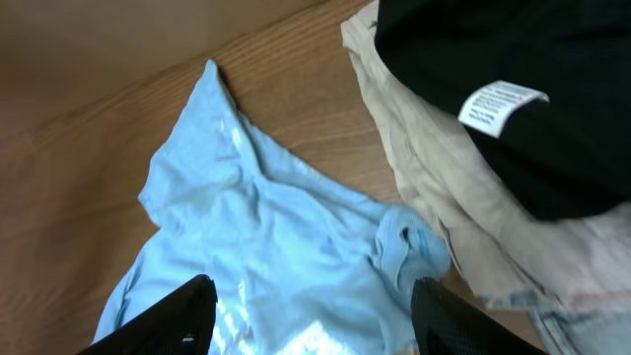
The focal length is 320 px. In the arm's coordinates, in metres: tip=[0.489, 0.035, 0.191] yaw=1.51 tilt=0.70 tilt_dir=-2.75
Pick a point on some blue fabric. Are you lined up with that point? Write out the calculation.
Blue fabric: at (314, 255)
Spot straight below the gripper: (389, 258)
Gap right in the image: about -0.072 m
Gap up in the image: about -0.001 m
Image right, in the arm's axes = (cos(yaw), sin(yaw)) = (cos(1.51), sin(1.51)) = (0.061, 0.998)
Image up, in the arm's axes = (-sin(yaw), cos(yaw)) = (-0.998, 0.061)
Move = gap right * image right + gap up * image up = -0.072 * (0.061, 0.998) + (-0.001) * (-0.998, 0.061) = (-0.003, -0.072) m
Goal = tip + move = (0.489, 0.035) + (-0.003, -0.072) = (0.486, -0.037) m
Length of the move = sqrt((-0.003)^2 + (-0.072)^2) = 0.072 m
Lined up (within 0.02 m)? 0.072 >= 0.02, so no
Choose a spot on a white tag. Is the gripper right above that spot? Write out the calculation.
White tag: at (491, 104)
Spot straight below the gripper: (389, 258)
Gap right in the image: about 0.065 m
Gap up in the image: about 0.081 m
Image right, in the arm's axes = (cos(yaw), sin(yaw)) = (cos(1.51), sin(1.51)) = (0.061, 0.998)
Image up, in the arm's axes = (-sin(yaw), cos(yaw)) = (-0.998, 0.061)
Move = gap right * image right + gap up * image up = 0.065 * (0.061, 0.998) + 0.081 * (-0.998, 0.061) = (-0.077, 0.070) m
Goal = tip + move = (0.489, 0.035) + (-0.077, 0.070) = (0.412, 0.105) m
Length of the move = sqrt((-0.077)^2 + 0.070^2) = 0.104 m
Lined up (within 0.02 m)? 0.104 >= 0.02, so no
